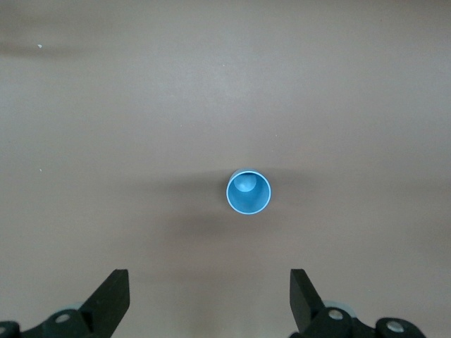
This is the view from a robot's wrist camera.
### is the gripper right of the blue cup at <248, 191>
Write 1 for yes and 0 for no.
0

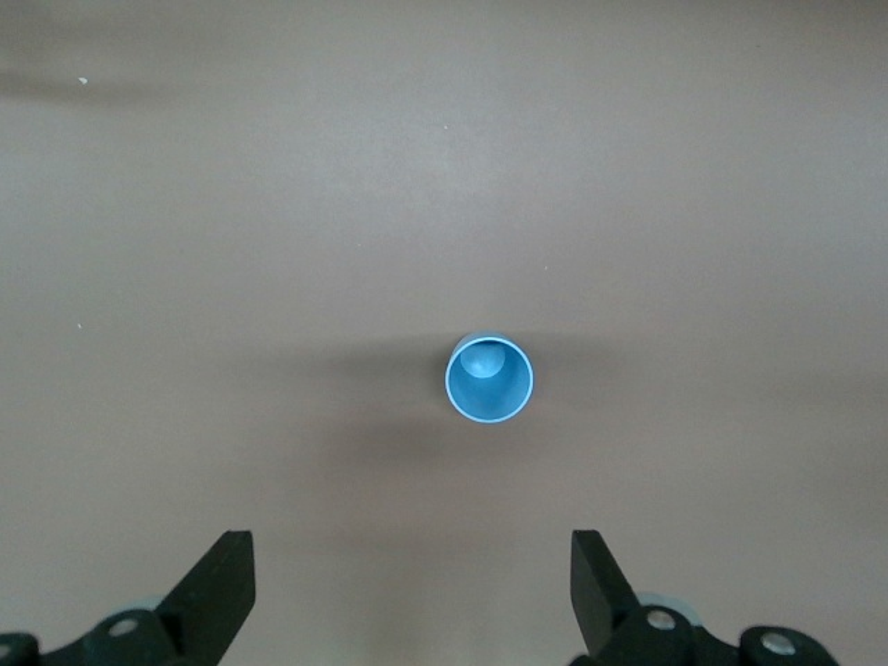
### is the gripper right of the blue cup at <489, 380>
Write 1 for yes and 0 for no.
0

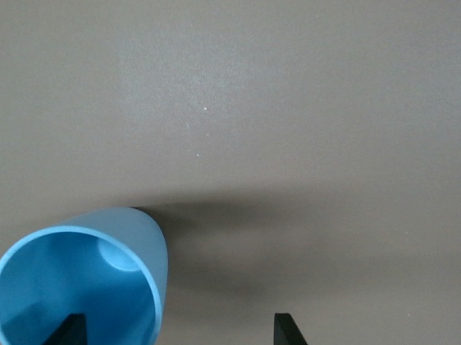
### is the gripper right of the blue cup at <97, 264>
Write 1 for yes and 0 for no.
1

